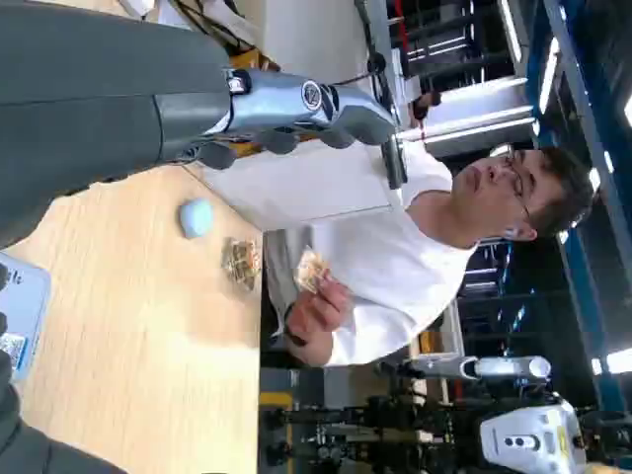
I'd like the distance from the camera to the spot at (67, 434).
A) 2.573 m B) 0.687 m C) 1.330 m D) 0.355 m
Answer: D
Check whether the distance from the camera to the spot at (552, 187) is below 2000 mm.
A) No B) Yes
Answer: B
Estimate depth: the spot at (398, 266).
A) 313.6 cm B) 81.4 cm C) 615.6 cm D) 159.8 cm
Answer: B
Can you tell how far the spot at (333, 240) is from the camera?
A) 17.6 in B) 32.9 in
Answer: B
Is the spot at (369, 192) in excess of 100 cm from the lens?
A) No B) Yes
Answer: A
